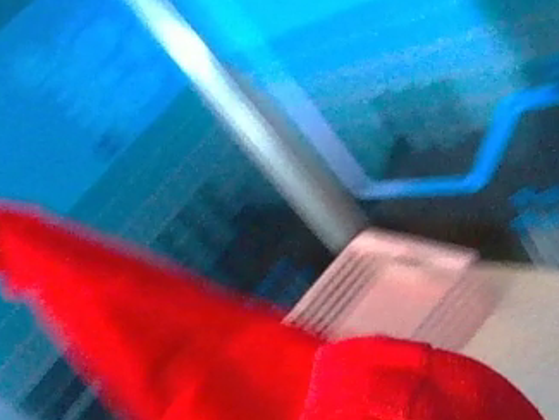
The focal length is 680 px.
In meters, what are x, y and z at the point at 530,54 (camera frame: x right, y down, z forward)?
(0.230, -0.142, 0.616)

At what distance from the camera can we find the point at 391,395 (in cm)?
8.4

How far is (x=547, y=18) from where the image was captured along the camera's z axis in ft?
1.893

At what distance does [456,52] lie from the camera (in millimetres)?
671

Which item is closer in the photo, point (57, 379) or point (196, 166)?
point (57, 379)

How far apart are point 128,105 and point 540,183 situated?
513 mm

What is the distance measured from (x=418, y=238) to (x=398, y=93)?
273mm

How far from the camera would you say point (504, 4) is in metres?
0.596

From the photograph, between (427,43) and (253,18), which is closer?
(427,43)

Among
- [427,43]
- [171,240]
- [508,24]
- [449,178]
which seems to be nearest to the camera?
[508,24]

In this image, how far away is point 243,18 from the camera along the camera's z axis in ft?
2.782

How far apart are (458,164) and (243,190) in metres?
0.323

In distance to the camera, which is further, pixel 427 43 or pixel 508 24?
pixel 427 43

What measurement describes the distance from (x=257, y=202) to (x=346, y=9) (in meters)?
0.346

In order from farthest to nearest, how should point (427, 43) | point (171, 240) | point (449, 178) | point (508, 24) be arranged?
point (171, 240) > point (449, 178) > point (427, 43) > point (508, 24)

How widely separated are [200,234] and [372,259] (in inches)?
10.60

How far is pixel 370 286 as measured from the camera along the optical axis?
1034mm

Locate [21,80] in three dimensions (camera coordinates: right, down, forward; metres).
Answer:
(-0.295, -0.147, 0.816)

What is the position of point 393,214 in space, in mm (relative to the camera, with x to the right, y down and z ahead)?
(164, 7, 966)

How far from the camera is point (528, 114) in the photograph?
0.668 meters

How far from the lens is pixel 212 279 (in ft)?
3.107

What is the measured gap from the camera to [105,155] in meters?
0.870

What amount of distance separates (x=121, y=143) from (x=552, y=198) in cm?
52.8
